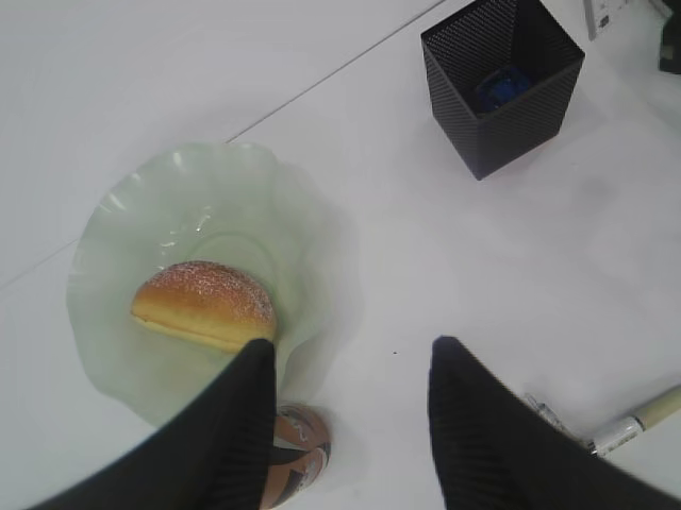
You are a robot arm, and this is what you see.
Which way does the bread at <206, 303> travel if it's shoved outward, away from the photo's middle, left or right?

left

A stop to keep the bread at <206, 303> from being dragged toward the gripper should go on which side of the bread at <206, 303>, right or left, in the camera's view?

right

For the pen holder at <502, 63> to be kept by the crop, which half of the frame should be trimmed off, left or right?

left

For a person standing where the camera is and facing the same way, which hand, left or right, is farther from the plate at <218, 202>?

right

